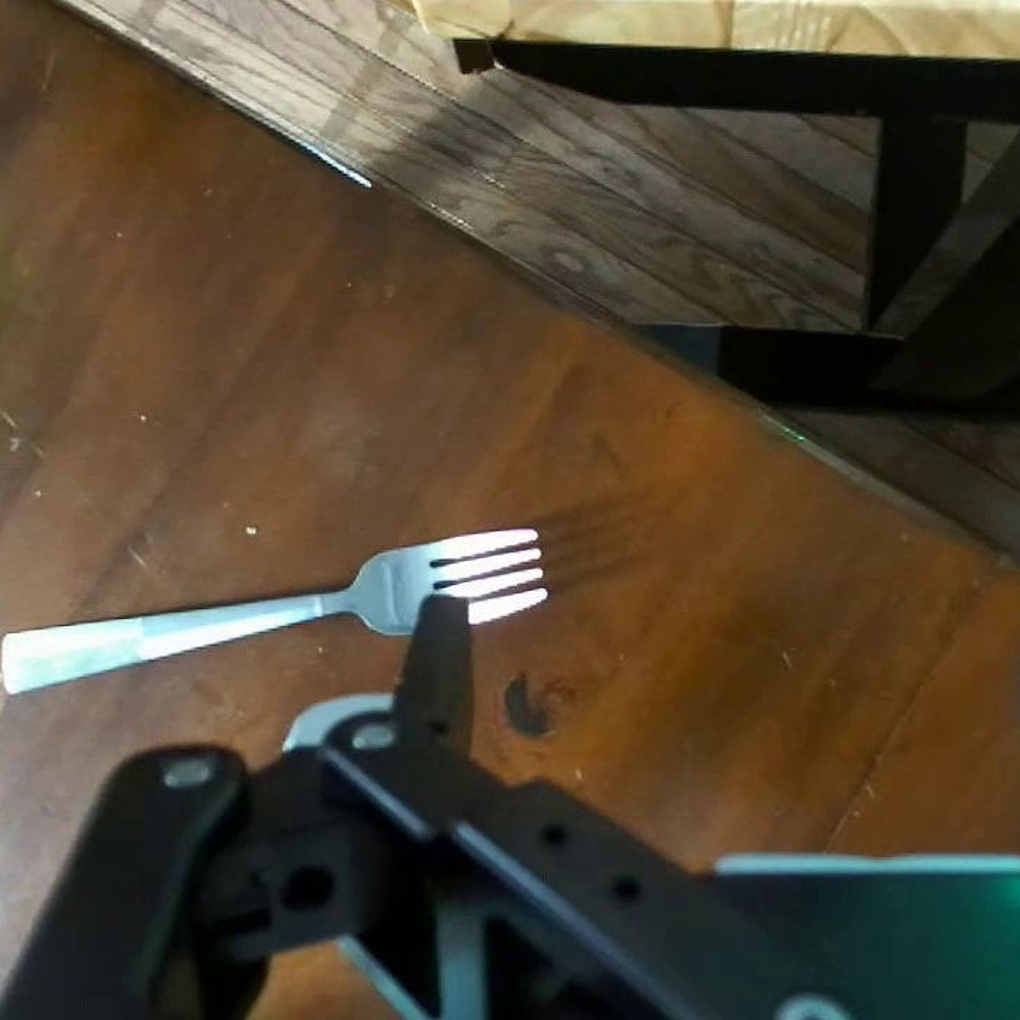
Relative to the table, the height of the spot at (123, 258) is 0cm.
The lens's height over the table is 33cm.
